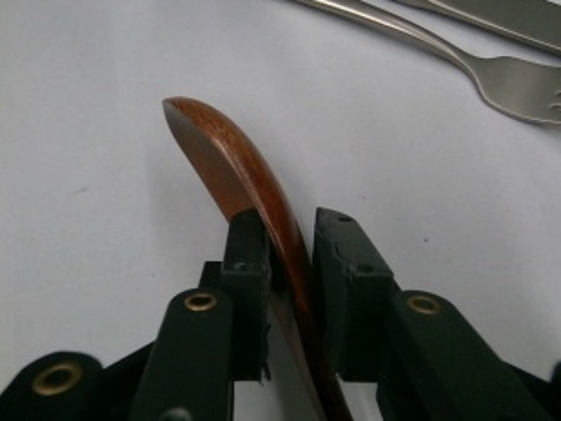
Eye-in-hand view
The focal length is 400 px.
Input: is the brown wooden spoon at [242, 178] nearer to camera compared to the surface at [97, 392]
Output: no
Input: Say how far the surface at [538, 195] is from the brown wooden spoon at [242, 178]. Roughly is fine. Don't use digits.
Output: nine centimetres
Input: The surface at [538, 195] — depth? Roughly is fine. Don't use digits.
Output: twelve centimetres
